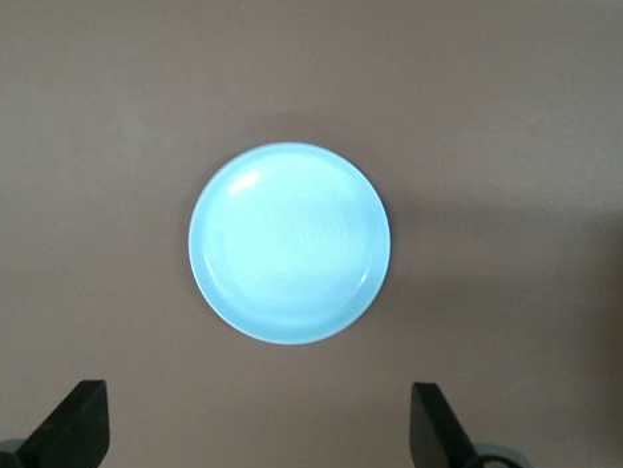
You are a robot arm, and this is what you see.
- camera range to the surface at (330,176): 48.0 centimeters
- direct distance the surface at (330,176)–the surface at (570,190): 23.2 centimeters
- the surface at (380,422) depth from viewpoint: 51.7 centimeters
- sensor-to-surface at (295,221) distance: 48.7 centimeters
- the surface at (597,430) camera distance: 52.6 centimeters
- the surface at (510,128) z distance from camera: 49.2 centimeters
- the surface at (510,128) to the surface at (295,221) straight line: 22.3 centimeters
